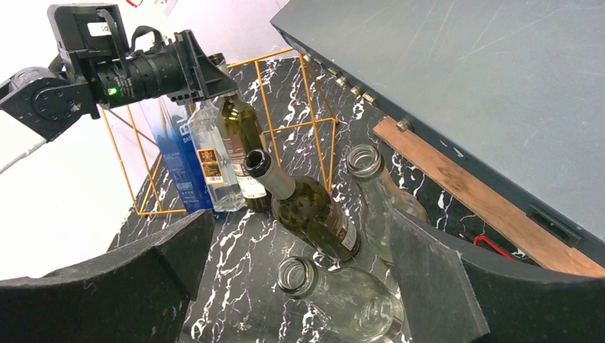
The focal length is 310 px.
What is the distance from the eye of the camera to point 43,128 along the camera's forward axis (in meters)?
0.341

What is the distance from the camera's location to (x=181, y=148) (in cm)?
61.3

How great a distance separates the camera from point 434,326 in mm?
97

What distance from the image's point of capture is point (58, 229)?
742mm

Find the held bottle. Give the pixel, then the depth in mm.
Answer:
(240, 133), 545 mm

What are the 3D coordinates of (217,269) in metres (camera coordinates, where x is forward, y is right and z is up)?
(0.620, -0.171, -0.190)

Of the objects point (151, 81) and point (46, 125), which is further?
point (151, 81)

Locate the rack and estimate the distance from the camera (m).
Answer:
(314,125), 0.631 m

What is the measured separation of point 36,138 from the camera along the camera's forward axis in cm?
34.0

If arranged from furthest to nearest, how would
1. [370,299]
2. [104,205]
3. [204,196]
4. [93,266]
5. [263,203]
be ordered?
[104,205] → [204,196] → [263,203] → [370,299] → [93,266]

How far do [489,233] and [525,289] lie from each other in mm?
464

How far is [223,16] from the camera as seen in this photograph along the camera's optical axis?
0.799 m

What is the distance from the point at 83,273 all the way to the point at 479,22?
1.004ft

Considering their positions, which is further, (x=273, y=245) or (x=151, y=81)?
(x=273, y=245)

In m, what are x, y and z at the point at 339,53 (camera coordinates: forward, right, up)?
(0.311, 0.036, 0.122)

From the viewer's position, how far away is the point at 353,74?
29.1 cm

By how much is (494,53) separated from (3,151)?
1.570 feet

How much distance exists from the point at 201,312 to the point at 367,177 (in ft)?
1.614

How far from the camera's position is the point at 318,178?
622 millimetres
